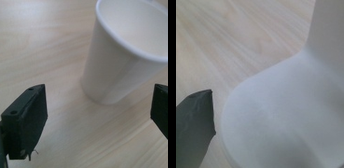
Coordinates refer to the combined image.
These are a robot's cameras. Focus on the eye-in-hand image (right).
**Question:** Could you figure out which of the surface at <266, 46> and the surface at <320, 64> is farther away?
**Answer:** the surface at <266, 46>

**Question:** How far from the camera would you say the surface at <268, 120> is, in mm? A rough figure will do.
**Answer:** approximately 154 millimetres

**Question:** Find the distance between the surface at <264, 142> and the camera. Answer in mm. A rough figure will do.
**Answer:** approximately 144 millimetres

**Question:** In this picture, how far from the camera is the surface at <270, 162>, in mm? A rough figure will do.
**Answer:** approximately 134 millimetres

